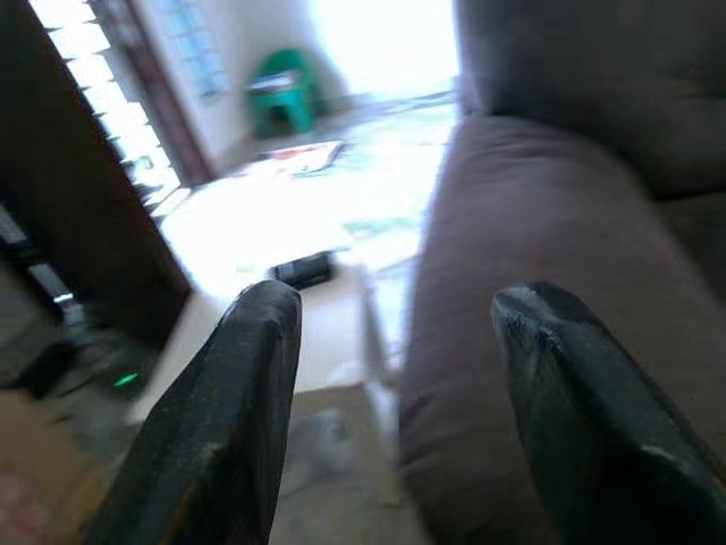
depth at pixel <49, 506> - 74.7 cm
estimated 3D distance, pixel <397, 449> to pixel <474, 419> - 5.8 cm
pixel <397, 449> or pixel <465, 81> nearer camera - Pixel <397, 449>
